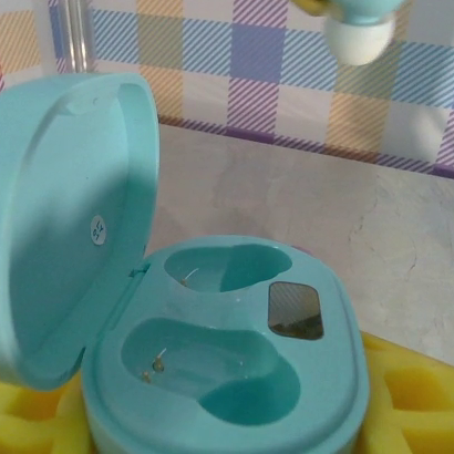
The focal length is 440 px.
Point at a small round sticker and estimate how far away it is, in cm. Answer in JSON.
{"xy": [96, 224], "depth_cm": 8.1}
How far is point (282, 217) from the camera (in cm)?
49.8
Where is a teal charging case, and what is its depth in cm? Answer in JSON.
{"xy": [210, 343], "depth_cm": 6.5}
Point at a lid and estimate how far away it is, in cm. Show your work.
Location: (43, 222)
Opposite edges: (7, 381), (73, 75)
Span in pixels = √((73 − 7)² + (381 − 75)²) = 313 px
Actual span ≈ 4.0 cm
Depth = focal length × actual span ÷ span in pixels = 440 × 4.0 ÷ 313 = 5.6 cm
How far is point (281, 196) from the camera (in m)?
0.540
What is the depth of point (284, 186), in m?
0.564
